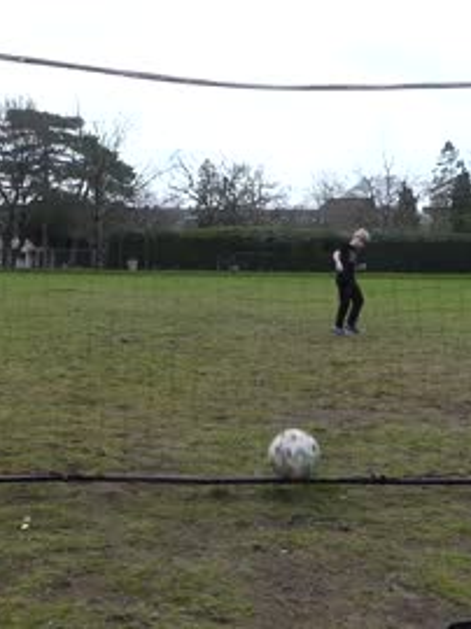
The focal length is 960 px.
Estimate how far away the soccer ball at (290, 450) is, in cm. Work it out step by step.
Opposite edges: (266, 453), (321, 453)
Actual size ≈ 31.2 cm
Size in pixels = 321 - 266 = 55 px
Depth = focal length * actual size / size in pixels = 960 * 31.2 / 55 = 544.6 cm
